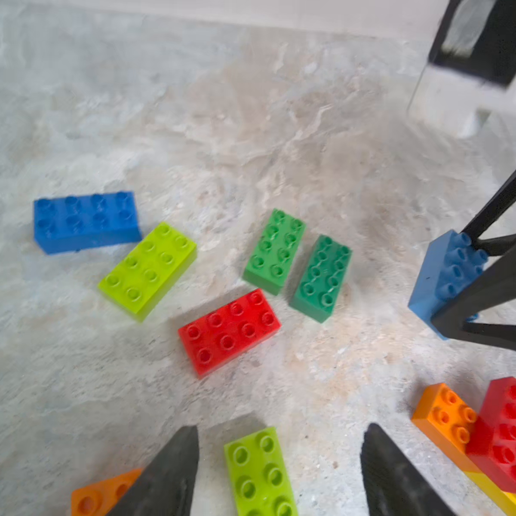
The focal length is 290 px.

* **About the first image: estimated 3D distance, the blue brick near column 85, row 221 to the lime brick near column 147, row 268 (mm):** 55
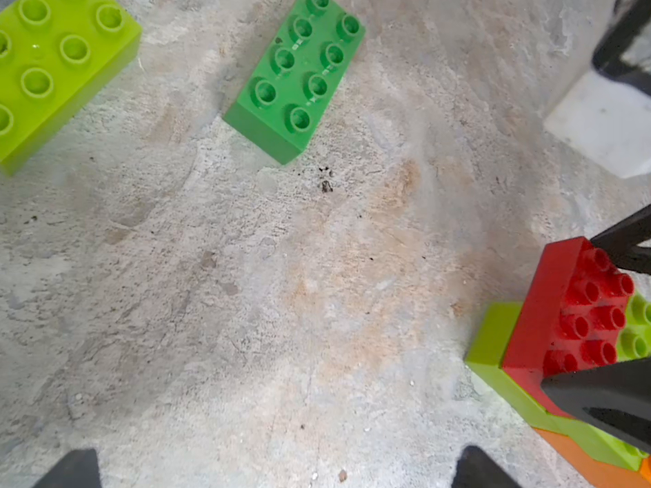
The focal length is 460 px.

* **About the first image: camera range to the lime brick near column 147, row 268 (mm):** 195
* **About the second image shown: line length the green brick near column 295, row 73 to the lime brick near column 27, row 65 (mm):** 91
